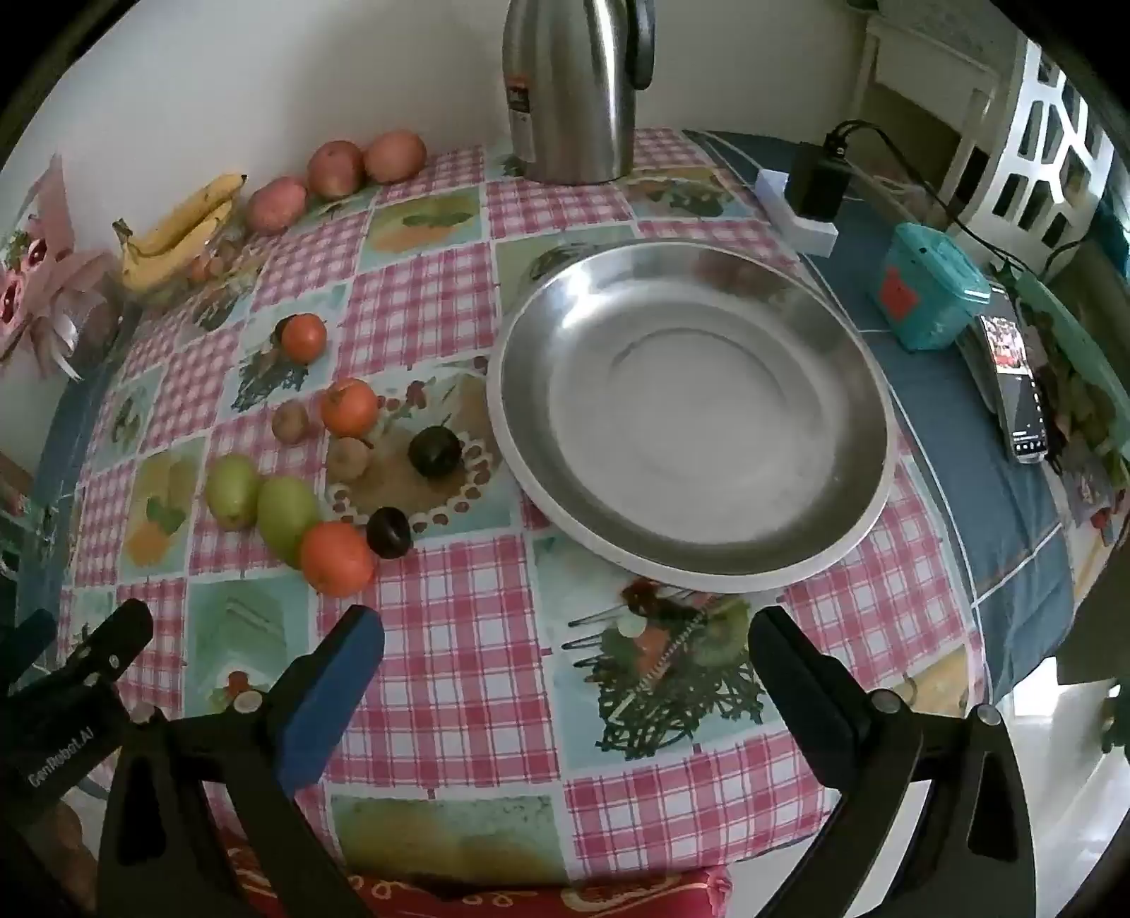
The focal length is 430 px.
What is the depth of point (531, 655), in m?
0.191
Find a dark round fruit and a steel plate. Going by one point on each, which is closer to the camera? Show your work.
Dark round fruit: at (433, 450), depth ~ 21.7 cm
Steel plate: at (684, 409), depth ~ 24.2 cm
Depths: 21.7 < 24.2
Closer to the camera: dark round fruit
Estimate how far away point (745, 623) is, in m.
0.191
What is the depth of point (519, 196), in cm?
34.3
